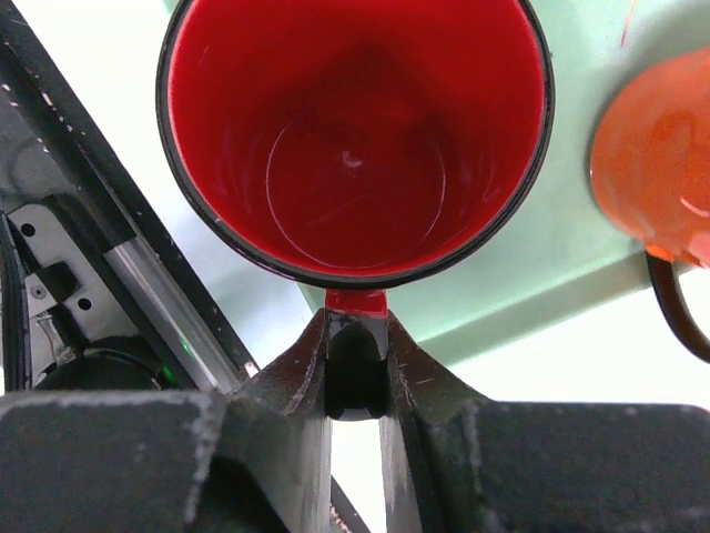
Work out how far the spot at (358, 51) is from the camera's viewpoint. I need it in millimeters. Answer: approx. 136 mm
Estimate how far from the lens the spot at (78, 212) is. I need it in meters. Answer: approx. 0.201 m
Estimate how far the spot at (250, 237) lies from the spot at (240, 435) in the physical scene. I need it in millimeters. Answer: approx. 67 mm
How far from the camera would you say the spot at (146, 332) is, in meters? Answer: approx. 0.216 m
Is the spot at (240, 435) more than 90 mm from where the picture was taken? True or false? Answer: false
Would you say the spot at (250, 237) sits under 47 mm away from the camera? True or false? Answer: false
